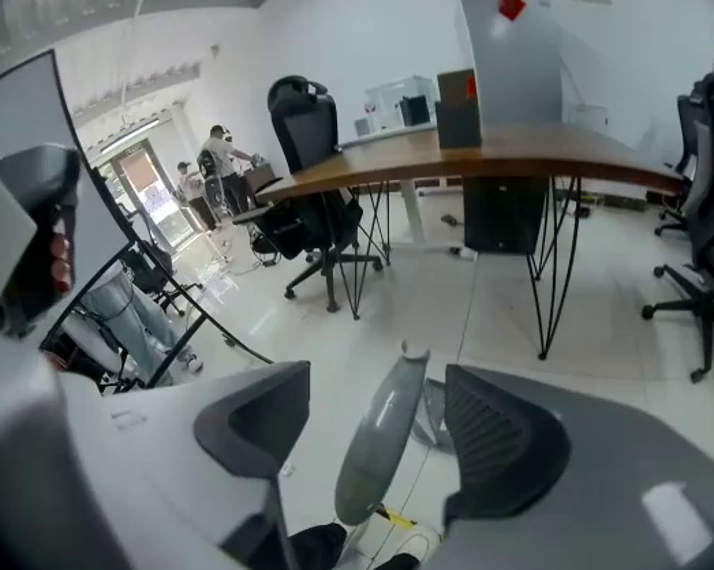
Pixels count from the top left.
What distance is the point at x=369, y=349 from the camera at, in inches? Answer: roughly 37.1 inches
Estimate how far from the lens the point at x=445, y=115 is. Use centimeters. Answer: roughly 30.2 centimeters
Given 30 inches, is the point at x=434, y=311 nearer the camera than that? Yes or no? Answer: no
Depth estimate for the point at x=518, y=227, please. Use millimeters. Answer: roughly 898 millimeters
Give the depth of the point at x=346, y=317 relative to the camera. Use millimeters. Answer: roughly 1126 millimeters
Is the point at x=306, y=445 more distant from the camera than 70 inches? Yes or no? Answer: no
